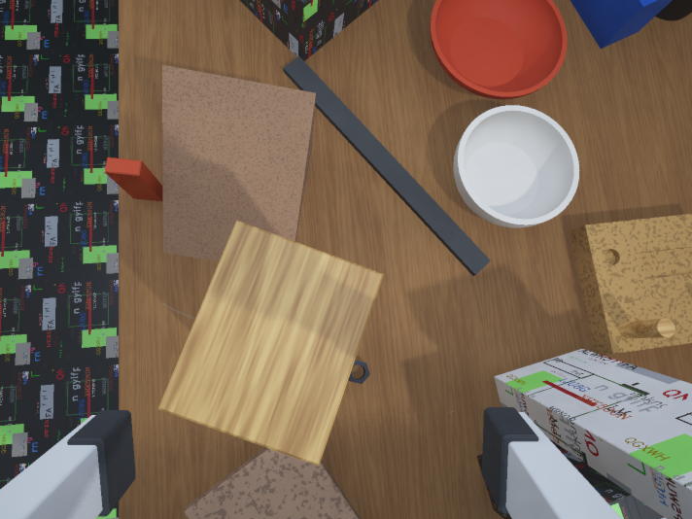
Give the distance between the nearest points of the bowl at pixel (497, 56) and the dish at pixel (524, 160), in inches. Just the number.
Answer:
0.4
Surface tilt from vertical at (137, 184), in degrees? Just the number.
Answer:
0
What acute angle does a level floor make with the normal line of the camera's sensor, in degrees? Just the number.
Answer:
78
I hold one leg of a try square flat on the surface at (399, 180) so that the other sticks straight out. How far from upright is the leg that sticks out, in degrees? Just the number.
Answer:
0
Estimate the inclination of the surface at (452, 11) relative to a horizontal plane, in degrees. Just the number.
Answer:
45
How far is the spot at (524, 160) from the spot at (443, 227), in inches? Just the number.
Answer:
3.8
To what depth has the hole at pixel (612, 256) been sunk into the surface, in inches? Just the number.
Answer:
0.2
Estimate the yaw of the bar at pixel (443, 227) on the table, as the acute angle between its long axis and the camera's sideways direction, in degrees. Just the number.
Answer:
48
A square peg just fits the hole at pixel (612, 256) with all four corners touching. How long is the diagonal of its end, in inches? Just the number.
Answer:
0.5
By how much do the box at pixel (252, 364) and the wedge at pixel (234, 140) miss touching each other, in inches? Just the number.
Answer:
0.5
